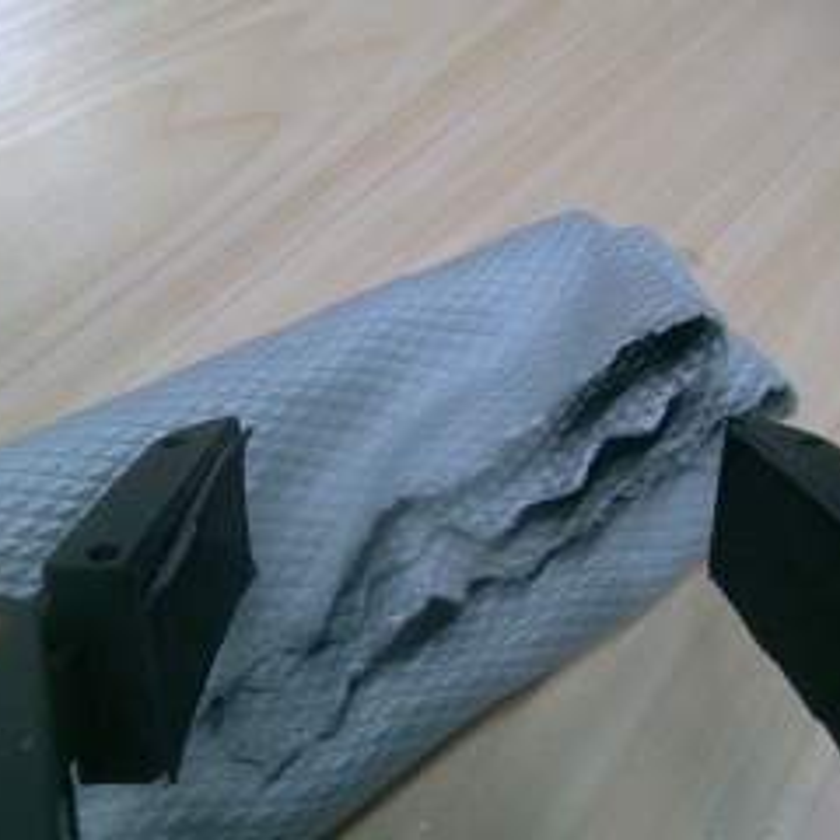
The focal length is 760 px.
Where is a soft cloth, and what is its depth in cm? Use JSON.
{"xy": [484, 411], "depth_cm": 11.4}
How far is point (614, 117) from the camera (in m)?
0.181
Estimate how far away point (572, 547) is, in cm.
11.6
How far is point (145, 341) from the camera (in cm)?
13.5
